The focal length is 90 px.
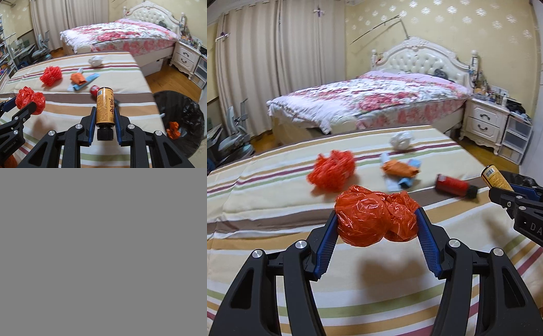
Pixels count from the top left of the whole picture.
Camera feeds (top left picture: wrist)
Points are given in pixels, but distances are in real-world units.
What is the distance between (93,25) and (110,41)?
1282 mm

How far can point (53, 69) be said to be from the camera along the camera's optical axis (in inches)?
9.66

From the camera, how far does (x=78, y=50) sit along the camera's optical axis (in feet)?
1.691

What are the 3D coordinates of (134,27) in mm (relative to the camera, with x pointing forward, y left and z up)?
(1156, -474, 892)

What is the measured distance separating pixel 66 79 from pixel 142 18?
8.204 feet

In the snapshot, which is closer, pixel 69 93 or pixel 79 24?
pixel 69 93

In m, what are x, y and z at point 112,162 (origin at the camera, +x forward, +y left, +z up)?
(0.101, -0.014, -0.123)

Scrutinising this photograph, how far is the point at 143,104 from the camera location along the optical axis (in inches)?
7.05

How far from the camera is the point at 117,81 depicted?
23.9cm

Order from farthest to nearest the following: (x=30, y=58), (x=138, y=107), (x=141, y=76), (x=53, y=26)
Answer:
(x=53, y=26) > (x=30, y=58) > (x=141, y=76) > (x=138, y=107)

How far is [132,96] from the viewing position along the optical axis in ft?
0.651

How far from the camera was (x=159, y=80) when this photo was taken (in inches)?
44.95

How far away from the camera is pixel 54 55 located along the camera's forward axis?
2244 mm

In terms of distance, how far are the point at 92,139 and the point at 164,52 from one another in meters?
1.482

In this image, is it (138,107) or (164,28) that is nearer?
(138,107)

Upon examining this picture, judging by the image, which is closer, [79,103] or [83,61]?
[79,103]

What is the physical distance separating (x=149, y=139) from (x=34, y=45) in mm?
2881

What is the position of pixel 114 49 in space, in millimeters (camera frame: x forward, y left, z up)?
(669, -85, 273)

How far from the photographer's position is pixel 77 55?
1.313ft

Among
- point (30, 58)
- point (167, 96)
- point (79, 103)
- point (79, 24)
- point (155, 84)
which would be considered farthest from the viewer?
point (79, 24)

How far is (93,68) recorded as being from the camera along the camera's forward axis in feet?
0.982

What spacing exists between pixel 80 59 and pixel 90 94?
215 millimetres

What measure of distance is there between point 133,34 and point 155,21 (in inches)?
60.66
